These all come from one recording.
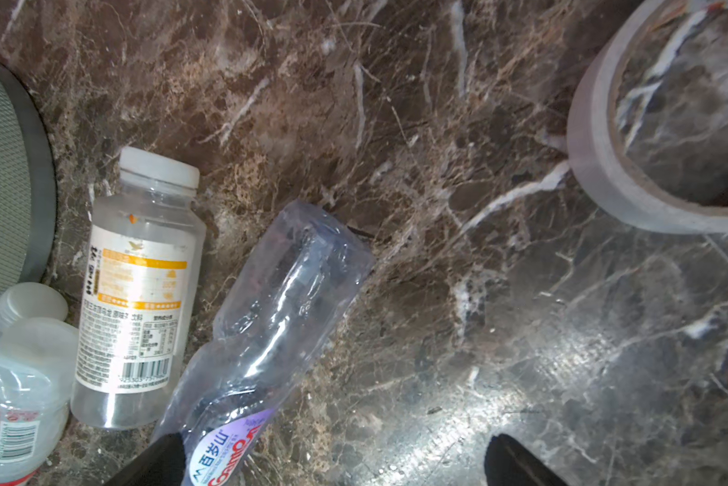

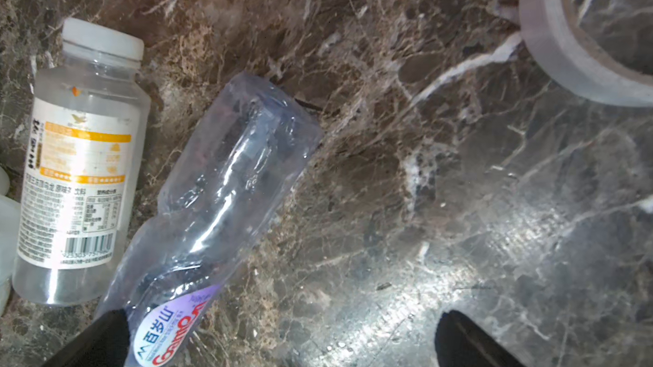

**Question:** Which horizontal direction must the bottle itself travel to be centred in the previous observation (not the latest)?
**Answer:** right

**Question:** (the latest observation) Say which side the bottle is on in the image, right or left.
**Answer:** left

